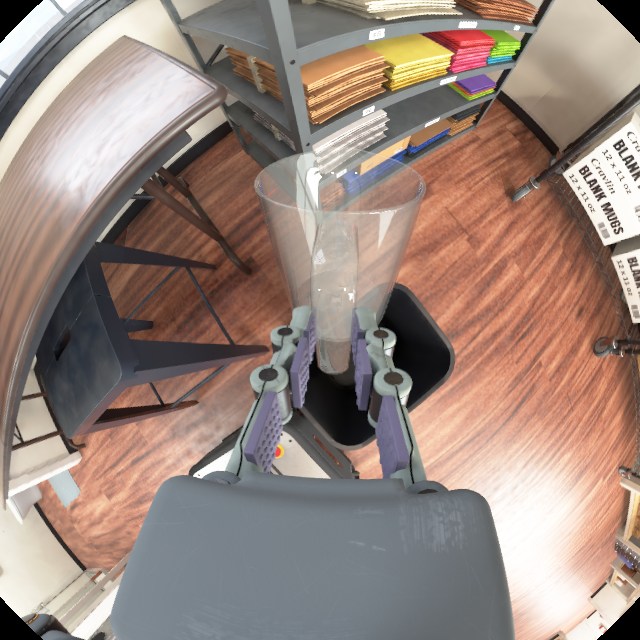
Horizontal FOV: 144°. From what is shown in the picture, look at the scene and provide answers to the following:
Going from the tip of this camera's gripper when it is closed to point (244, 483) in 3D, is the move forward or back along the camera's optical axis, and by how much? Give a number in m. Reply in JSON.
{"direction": "back", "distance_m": 0.092}

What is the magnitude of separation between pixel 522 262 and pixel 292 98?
1060 millimetres

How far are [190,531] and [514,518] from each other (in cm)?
164.3

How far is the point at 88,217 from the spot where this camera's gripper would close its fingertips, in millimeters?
270

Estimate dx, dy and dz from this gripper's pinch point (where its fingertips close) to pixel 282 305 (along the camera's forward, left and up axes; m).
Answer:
(0.744, 0.138, 0.061)

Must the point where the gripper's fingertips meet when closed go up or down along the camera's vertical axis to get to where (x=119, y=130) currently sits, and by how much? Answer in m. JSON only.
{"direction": "up", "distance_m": 0.229}

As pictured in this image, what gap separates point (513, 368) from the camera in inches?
32.07

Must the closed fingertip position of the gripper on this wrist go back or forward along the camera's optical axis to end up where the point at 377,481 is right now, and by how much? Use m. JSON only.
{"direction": "back", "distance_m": 0.090}

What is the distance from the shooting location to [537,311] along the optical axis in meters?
0.812

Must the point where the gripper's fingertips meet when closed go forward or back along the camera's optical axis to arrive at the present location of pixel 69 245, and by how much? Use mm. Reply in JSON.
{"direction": "forward", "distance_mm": 30}

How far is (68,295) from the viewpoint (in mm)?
304

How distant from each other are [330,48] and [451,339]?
900 mm

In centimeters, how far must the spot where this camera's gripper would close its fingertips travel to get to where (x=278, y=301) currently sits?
76.5

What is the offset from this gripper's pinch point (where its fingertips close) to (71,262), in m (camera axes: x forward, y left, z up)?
(0.074, 0.331, 0.086)

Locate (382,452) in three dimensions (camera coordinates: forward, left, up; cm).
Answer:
(8.0, -2.2, -4.7)

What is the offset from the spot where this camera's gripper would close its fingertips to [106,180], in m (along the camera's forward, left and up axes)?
(0.026, 0.223, 0.152)

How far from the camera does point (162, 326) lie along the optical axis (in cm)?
91.6

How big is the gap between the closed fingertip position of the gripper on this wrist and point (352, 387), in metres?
0.727

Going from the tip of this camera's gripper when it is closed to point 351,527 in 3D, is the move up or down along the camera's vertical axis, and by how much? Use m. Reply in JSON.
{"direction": "down", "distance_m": 0.027}

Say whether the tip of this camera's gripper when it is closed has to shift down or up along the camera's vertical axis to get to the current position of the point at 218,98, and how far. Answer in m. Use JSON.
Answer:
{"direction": "up", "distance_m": 0.223}
